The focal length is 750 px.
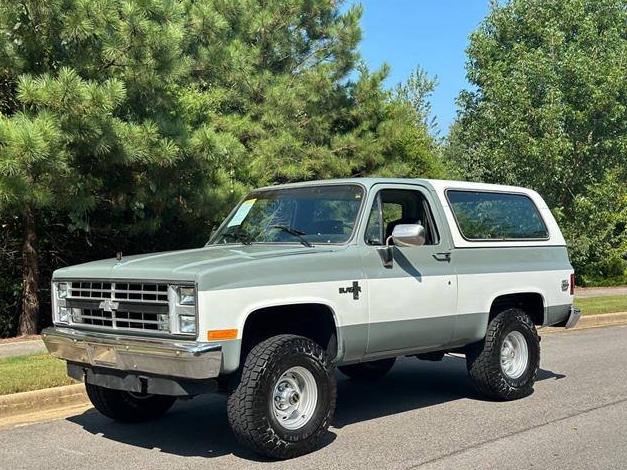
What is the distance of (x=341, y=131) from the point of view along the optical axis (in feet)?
61.1

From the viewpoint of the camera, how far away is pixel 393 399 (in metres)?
7.54

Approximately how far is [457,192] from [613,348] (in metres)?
5.19

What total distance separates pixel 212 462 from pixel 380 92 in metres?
14.7

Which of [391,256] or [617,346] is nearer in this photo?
[391,256]

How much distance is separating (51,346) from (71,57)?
585 centimetres

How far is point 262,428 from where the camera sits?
17.0 ft

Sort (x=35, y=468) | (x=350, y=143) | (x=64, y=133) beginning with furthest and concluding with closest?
(x=350, y=143) > (x=64, y=133) > (x=35, y=468)

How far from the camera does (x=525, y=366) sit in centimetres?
757

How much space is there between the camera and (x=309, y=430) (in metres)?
5.51

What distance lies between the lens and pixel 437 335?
6.63 meters

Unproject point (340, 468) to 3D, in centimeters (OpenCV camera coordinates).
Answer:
(19, 161, 518)

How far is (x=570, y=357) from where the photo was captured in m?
10.2

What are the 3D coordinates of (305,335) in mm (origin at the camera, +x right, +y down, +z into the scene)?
(-64, 800, 5989)

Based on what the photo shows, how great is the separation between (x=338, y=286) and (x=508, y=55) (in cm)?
2036

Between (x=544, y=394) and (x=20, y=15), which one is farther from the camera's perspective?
(x=20, y=15)

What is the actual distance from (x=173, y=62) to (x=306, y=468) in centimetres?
720

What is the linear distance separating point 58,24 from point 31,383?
16.7 ft

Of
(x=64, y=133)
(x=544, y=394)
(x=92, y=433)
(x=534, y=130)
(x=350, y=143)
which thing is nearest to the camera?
(x=92, y=433)

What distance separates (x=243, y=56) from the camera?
51.8 feet

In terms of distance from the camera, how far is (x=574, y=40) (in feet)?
77.5

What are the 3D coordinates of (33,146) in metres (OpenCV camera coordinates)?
(-3.38, -1.07, 9.08)

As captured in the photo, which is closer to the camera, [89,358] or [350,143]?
[89,358]
